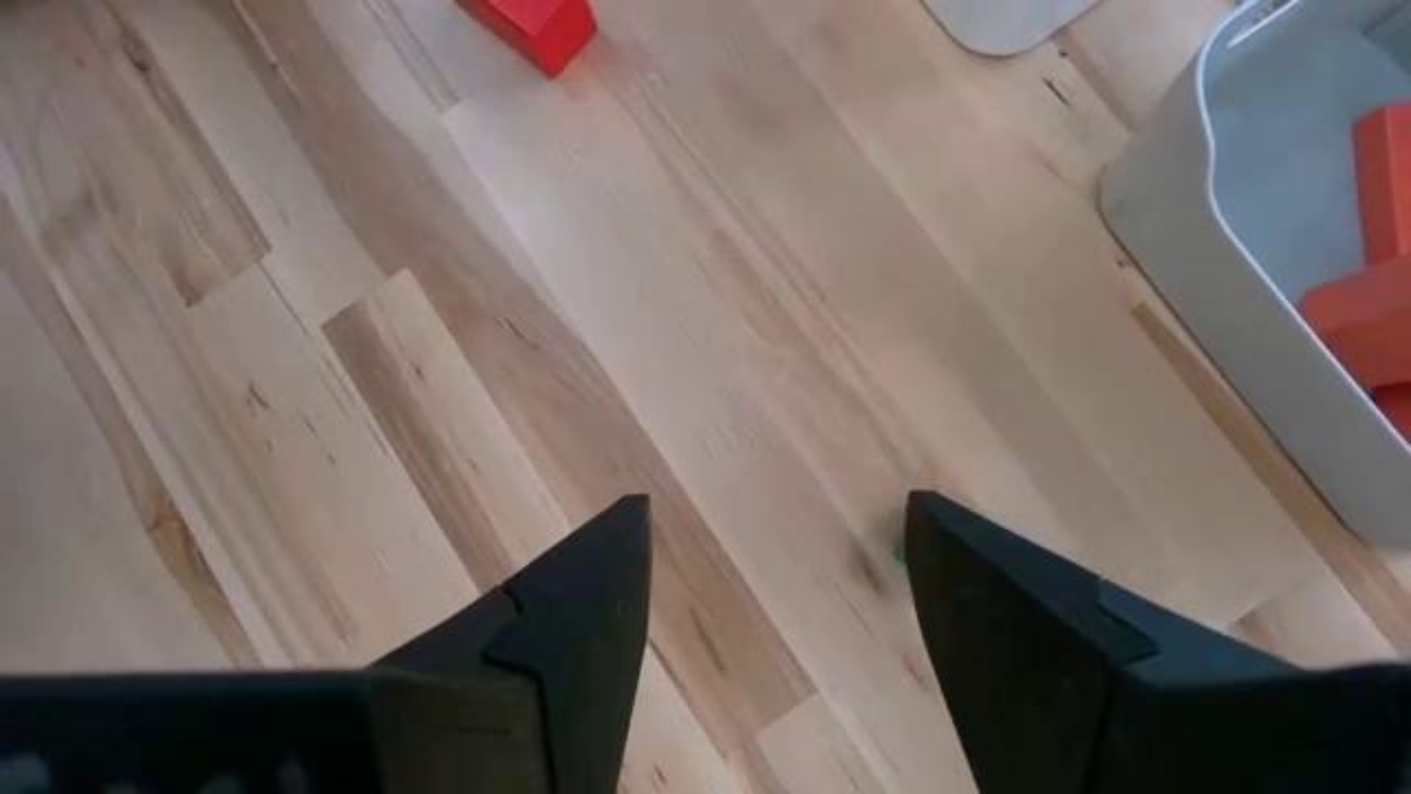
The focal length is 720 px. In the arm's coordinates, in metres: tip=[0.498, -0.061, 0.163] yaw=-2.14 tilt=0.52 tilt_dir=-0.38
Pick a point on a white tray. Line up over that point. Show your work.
White tray: pixel (1246, 109)
Where the gripper would land: (793, 514)
Offset right in the picture ≈ 0.177 m
Offset up in the picture ≈ 0.155 m
Picture right, in the arm's axes = (cos(yaw), sin(yaw)) = (cos(-2.14), sin(-2.14)) = (-0.539, -0.842)
Picture up, in the arm's axes = (-sin(yaw), cos(yaw)) = (0.842, -0.539)
Move = offset right · picture right + offset up · picture up = 0.177 · (-0.539, -0.842) + 0.155 · (0.842, -0.539) = (0.035, -0.233) m
Goal = tip + move = (0.498, -0.061) + (0.035, -0.233) = (0.533, -0.294) m
Length of the move = √(0.035² + (-0.233)²) = 0.236 m
Already lined up (within 0.02 m)? 0.236 ≥ 0.02, so no
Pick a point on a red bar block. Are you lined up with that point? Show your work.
Red bar block: pixel (1354, 307)
Where the gripper would land: (793, 514)
Offset right in the picture ≈ 0.186 m
Offset up in the picture ≈ 0.068 m
Picture right, in the arm's axes = (cos(yaw), sin(yaw)) = (cos(-2.14), sin(-2.14)) = (-0.539, -0.842)
Picture up, in the arm's axes = (-sin(yaw), cos(yaw)) = (0.842, -0.539)
Move = offset right · picture right + offset up · picture up = 0.186 · (-0.539, -0.842) + 0.068 · (0.842, -0.539) = (-0.043, -0.193) m
Goal = tip + move = (0.498, -0.061) + (-0.043, -0.193) = (0.455, -0.254) m
Length of the move = √((-0.043)² + (-0.193)²) = 0.198 m
Lined up (within 0.02 m)? 0.198 ≥ 0.02, so no
